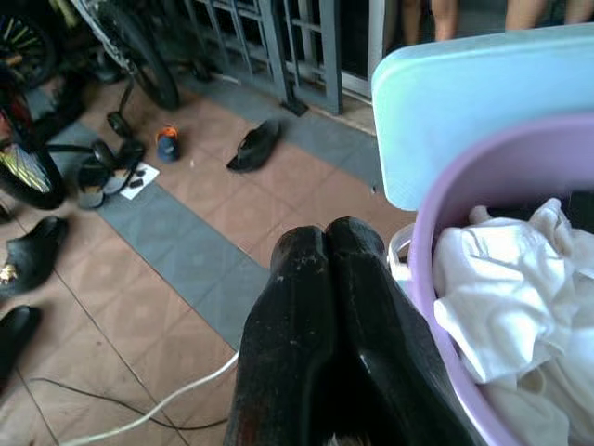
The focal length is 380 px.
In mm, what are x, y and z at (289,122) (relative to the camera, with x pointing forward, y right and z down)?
(1190, -33, -325)

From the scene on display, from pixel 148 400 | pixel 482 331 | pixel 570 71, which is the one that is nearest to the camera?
pixel 482 331

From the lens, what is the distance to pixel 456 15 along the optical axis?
42.68 inches

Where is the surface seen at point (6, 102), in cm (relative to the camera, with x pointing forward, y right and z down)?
(106.2, -83.7, -34.9)

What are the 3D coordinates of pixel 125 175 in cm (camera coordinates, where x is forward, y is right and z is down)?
(115.4, -53.7, -15.3)

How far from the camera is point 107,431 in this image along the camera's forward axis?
0.802 meters

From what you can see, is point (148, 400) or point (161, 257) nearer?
point (148, 400)

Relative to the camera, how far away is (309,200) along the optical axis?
1.024m

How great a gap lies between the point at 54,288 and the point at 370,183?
2.950ft

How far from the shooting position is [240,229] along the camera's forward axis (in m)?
1.010

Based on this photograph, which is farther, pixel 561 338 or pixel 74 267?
pixel 74 267

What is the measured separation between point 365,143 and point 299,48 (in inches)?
14.30

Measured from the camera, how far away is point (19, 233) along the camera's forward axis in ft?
3.648

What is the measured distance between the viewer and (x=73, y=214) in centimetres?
112.7

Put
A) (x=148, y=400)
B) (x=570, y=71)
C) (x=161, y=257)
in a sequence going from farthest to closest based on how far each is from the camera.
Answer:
(x=161, y=257), (x=148, y=400), (x=570, y=71)

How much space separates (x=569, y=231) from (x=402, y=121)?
164 millimetres

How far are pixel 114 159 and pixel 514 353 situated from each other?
1.210 metres

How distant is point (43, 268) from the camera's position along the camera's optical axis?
3.295 ft

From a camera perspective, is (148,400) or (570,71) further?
(148,400)

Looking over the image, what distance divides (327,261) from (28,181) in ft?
4.057

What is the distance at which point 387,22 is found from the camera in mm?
1013

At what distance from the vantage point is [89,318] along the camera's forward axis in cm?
94.2

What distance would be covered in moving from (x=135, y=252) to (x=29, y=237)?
11.80 inches
